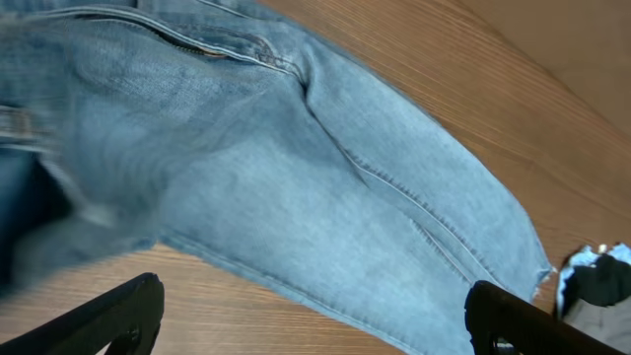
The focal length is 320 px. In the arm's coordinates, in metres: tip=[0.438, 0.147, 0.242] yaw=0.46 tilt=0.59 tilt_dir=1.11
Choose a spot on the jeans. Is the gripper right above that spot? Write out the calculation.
Jeans: pixel (297, 168)
Where the gripper would land: (195, 185)
Offset right in the picture ≈ 0.110 m
Offset up in the picture ≈ 0.014 m
Picture right, in the arm's axes = (cos(yaw), sin(yaw)) = (cos(0.46), sin(0.46)) = (0.896, 0.444)
Picture up, in the arm's axes = (-sin(yaw), cos(yaw)) = (-0.444, 0.896)
Move = offset right · picture right + offset up · picture up = 0.110 · (0.896, 0.444) + 0.014 · (-0.444, 0.896) = (0.092, 0.061) m
Goal = tip + move = (0.438, 0.147) + (0.092, 0.061) = (0.530, 0.208) m
Length of the move = √(0.092² + 0.061²) = 0.110 m
Lined up (within 0.02 m)? 0.110 ≥ 0.02, so no
